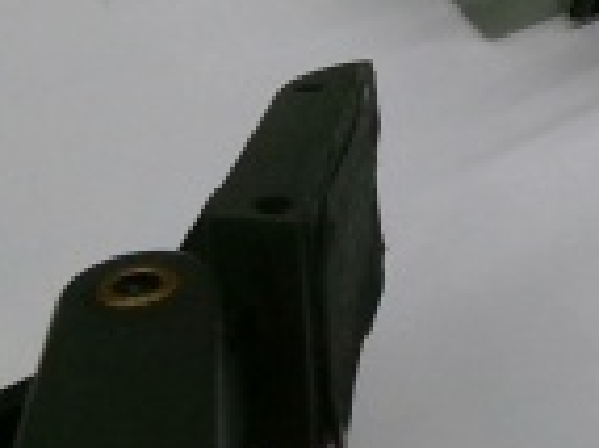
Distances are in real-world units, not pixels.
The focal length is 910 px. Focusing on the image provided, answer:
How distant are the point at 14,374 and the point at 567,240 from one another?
0.110 metres

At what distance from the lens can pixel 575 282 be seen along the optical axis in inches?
7.28

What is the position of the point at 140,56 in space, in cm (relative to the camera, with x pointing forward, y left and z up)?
(22.5, 3.7, 4.0)

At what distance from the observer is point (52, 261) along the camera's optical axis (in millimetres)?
191

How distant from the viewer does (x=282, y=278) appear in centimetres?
8.0

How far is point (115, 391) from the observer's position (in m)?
0.068

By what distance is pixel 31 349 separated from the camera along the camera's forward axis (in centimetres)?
18.0

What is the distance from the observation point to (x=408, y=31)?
23.0 centimetres

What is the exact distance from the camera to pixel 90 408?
67 millimetres

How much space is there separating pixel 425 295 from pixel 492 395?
0.082ft

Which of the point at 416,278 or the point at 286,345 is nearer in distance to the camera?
the point at 286,345

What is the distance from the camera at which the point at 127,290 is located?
79mm

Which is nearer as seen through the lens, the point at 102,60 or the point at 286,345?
the point at 286,345

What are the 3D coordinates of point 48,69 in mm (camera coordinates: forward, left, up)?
(223, 56, 36)

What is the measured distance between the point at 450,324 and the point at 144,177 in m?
0.072

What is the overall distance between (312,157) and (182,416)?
31 millimetres

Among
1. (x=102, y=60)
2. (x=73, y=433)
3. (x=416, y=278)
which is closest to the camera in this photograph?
(x=73, y=433)

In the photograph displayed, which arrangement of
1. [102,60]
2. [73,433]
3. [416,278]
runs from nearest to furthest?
1. [73,433]
2. [416,278]
3. [102,60]

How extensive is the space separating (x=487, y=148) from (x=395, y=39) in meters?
0.041

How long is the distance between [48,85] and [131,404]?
165 mm

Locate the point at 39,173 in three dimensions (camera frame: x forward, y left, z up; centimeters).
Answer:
(20.4, 5.3, 1.1)

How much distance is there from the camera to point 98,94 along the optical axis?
21.8cm

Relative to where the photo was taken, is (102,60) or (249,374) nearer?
(249,374)
